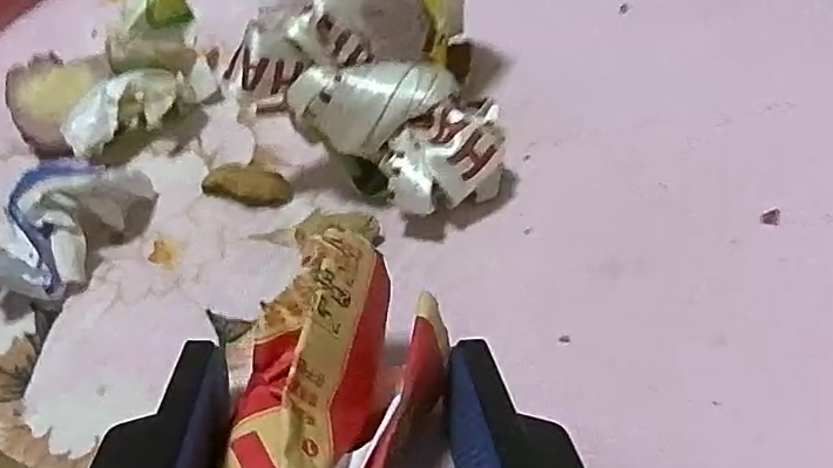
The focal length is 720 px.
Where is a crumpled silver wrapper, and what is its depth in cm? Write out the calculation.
Position in the image: (392, 109)
Edges: (293, 117), (433, 108)
Span in the image = sqrt((433 - 293)**2 + (117 - 108)**2) = 140 px
Actual span ~ 3.3 cm
Depth = focal length * actual span / span in the image = 720 * 3.3 / 140 = 17.0 cm
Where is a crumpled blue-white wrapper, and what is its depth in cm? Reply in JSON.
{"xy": [52, 226], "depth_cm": 16.9}
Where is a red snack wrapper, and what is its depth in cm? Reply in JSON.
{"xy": [322, 402], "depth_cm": 9.5}
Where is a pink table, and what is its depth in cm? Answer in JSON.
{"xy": [803, 273], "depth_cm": 12.4}
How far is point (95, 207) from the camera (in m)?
0.180
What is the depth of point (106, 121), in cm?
21.3
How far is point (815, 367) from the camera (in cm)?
10.8
